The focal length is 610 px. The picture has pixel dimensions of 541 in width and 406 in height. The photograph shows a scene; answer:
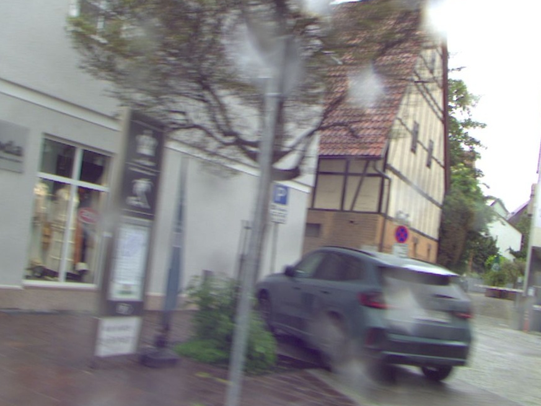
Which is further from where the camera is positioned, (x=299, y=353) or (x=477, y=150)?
(x=477, y=150)

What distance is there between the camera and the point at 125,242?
6.30m

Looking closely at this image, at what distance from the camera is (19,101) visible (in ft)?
28.0

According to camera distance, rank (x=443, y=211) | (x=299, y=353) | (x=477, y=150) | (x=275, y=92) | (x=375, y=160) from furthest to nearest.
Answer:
(x=477, y=150) → (x=443, y=211) → (x=375, y=160) → (x=299, y=353) → (x=275, y=92)

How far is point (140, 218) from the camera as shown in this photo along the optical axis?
6437 millimetres

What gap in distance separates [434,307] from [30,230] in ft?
18.8

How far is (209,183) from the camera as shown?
12.0 metres

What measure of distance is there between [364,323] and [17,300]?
4.91m

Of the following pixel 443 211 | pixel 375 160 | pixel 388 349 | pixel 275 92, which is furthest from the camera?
pixel 443 211

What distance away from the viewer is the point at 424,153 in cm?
2429

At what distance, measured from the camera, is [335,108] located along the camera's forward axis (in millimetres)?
7755

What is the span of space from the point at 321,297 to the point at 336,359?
0.97 metres

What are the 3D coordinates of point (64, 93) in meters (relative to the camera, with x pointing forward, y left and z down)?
(9.06, 3.07, -1.55)

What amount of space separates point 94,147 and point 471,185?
25432 millimetres

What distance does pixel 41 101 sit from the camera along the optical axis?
29.0 ft

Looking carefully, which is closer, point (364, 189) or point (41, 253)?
point (41, 253)

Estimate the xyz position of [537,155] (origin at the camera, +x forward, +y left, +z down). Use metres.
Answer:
(31.62, -13.43, -2.27)

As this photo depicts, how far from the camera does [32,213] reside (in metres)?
8.79

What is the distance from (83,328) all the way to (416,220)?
17870 mm

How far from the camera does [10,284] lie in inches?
336

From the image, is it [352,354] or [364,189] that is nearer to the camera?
[352,354]

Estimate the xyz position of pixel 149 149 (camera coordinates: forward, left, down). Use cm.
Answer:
(649, 130, -54)

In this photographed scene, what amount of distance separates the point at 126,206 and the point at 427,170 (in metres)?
20.3
